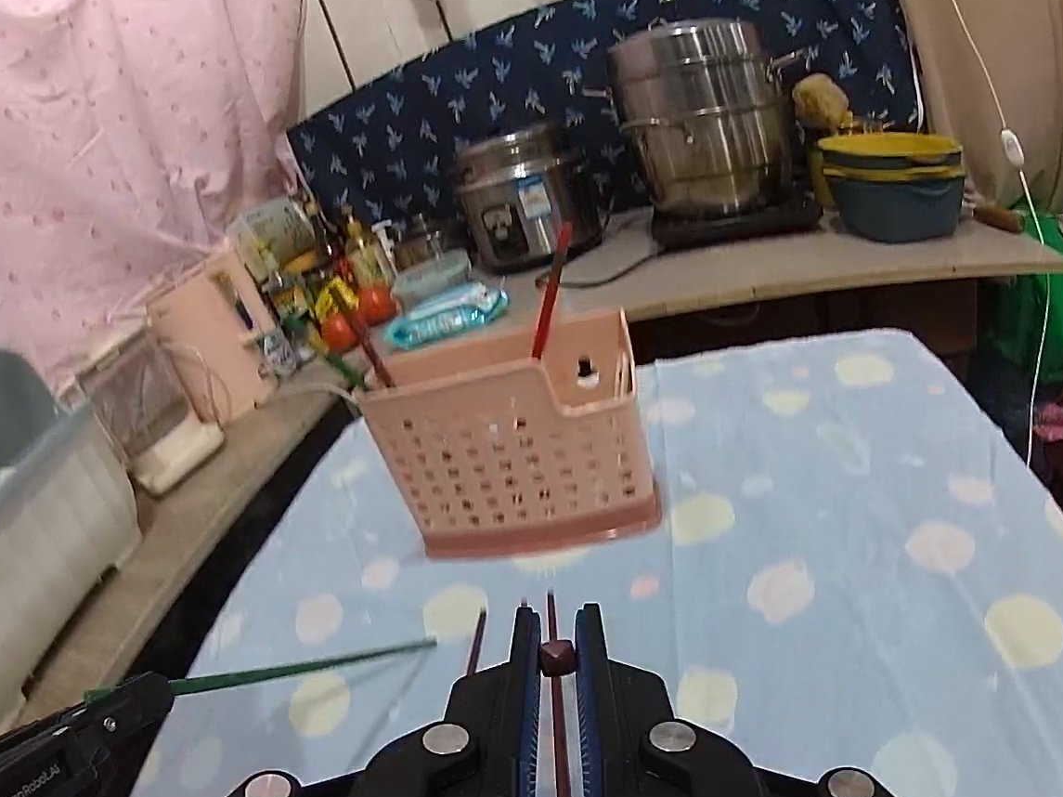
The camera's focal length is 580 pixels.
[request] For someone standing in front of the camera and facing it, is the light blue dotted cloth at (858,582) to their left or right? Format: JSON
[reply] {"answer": "left"}
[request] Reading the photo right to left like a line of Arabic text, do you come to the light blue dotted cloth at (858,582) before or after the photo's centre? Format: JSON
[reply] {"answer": "before"}
